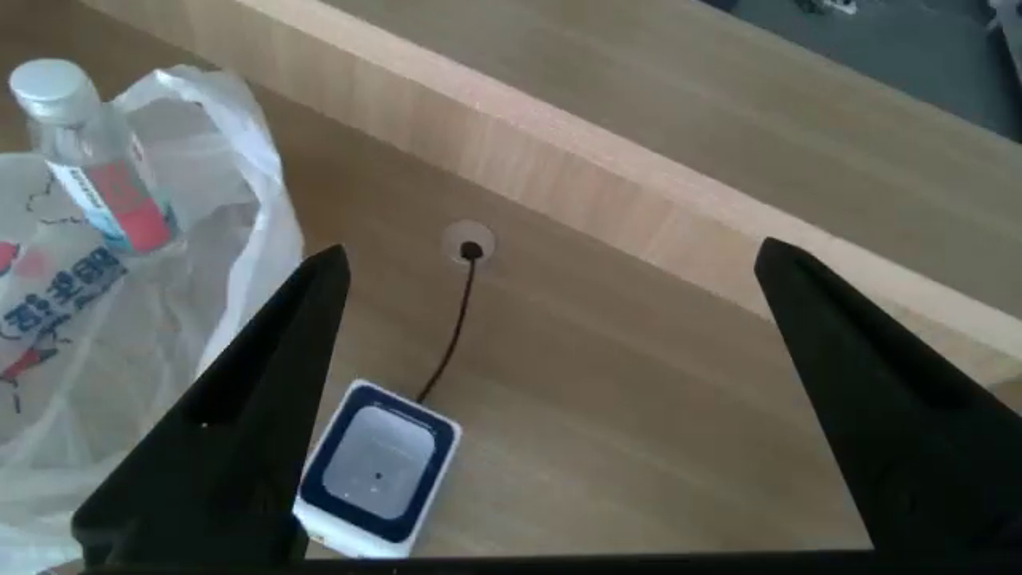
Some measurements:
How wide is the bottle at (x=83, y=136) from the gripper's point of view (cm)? 6.0cm.
